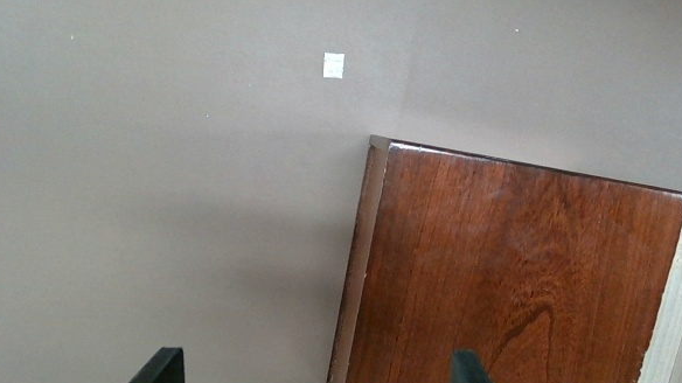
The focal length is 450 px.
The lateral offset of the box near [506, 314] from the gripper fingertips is 5.7 inches to the right.
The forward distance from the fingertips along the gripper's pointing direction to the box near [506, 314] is 8.3 inches.
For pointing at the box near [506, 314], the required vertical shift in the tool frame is down.
